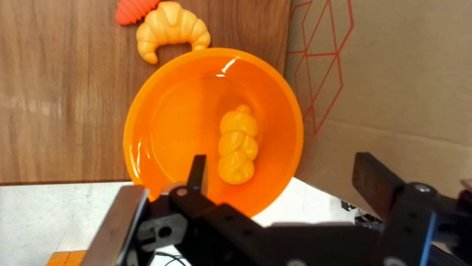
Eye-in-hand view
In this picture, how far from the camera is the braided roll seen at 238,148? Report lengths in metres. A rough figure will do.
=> approximately 0.26m
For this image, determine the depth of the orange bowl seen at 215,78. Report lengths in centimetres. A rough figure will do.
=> approximately 27cm
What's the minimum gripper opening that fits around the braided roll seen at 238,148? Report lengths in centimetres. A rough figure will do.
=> approximately 4cm
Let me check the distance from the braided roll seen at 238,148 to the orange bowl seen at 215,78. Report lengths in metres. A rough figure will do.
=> approximately 0.07m
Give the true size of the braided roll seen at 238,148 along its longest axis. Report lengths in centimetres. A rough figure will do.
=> approximately 8cm
